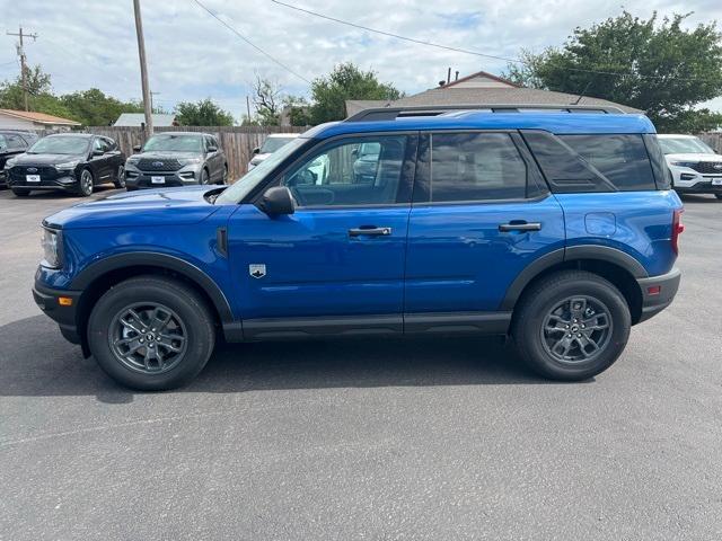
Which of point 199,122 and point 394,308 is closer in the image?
point 394,308

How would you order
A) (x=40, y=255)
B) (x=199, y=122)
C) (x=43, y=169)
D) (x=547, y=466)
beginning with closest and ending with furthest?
(x=547, y=466)
(x=40, y=255)
(x=43, y=169)
(x=199, y=122)

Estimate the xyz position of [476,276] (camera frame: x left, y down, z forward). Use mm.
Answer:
(-807, 43, 3631)

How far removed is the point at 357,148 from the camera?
11.9 ft

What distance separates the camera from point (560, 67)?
31.7 m

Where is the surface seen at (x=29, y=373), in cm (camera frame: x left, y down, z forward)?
(248, 77, 389)

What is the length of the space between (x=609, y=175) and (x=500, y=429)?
1.98 metres

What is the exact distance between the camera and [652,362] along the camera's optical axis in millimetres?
4176

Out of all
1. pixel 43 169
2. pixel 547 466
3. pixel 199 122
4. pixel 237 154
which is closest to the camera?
pixel 547 466

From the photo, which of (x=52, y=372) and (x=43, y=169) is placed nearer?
(x=52, y=372)

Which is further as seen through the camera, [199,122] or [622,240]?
[199,122]

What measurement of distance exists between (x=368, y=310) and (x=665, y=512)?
2027 millimetres

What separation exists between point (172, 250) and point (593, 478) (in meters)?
2.85

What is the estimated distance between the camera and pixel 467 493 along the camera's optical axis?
2.59m

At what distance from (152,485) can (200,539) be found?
1.70 feet

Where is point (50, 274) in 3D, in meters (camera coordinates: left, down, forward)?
(2.13, 0.03, 3.56)

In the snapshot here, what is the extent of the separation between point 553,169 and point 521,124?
1.28 feet

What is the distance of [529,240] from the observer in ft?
11.8

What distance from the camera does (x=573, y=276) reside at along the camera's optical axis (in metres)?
3.75

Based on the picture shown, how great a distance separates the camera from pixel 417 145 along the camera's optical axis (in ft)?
11.9

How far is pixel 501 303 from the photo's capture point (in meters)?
3.73

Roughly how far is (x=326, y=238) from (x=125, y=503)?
188 centimetres

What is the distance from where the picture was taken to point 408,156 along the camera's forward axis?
11.9 feet
